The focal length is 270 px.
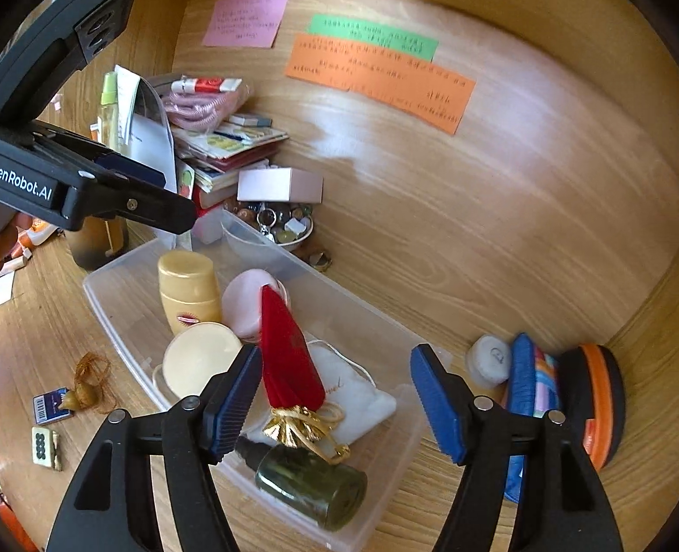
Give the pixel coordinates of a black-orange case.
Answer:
(598, 398)

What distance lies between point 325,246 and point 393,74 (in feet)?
0.742

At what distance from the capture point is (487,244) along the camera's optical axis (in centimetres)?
26.0

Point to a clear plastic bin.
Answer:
(120, 297)

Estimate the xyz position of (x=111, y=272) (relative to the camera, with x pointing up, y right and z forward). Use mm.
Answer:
(6, -267, 234)

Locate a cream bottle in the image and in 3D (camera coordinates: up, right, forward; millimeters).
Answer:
(189, 293), at (-11, -93, 151)

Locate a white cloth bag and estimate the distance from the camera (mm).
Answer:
(361,394), 189 mm

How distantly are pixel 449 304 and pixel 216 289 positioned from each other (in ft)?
0.866

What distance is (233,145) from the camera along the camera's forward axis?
23.9 centimetres

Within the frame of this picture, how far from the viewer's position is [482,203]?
24.3 cm

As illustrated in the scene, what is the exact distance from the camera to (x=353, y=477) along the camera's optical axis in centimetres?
11.0

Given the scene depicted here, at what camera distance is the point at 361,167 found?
0.929ft

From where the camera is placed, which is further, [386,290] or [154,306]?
[386,290]

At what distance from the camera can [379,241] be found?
12.51 inches

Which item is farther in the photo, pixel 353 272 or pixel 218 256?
pixel 353 272

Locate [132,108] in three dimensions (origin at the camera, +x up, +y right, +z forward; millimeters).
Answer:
(148, -180, 149)

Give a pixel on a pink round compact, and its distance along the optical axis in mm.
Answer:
(247,306), 207 mm

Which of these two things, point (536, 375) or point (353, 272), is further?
point (353, 272)

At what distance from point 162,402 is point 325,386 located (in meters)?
0.113

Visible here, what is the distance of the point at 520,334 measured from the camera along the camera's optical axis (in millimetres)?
275

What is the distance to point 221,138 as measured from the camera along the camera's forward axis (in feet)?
0.790

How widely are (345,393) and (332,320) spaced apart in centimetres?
7.1

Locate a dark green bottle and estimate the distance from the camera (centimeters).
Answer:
(313, 486), 10.7 centimeters
